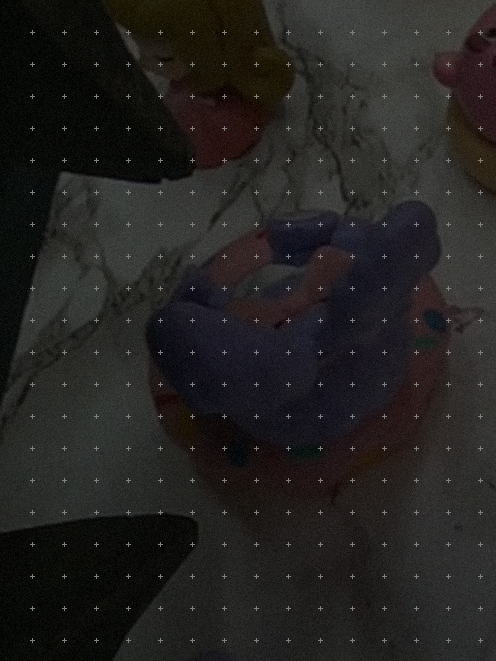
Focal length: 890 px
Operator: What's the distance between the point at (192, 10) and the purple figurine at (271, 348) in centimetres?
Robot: approx 11.9 centimeters
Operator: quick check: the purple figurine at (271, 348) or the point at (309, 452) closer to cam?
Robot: The purple figurine at (271, 348) sits closer.
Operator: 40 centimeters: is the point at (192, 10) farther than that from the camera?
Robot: No.
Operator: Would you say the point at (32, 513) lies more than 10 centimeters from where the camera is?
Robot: Yes.
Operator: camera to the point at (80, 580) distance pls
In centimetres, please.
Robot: Estimated at 9.9 centimeters.
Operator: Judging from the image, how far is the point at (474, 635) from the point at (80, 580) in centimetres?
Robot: I'd say 8.1 centimeters.
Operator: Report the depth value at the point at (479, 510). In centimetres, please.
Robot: Around 16.2 centimeters.
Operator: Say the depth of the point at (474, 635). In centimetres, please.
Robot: Around 14.9 centimeters.
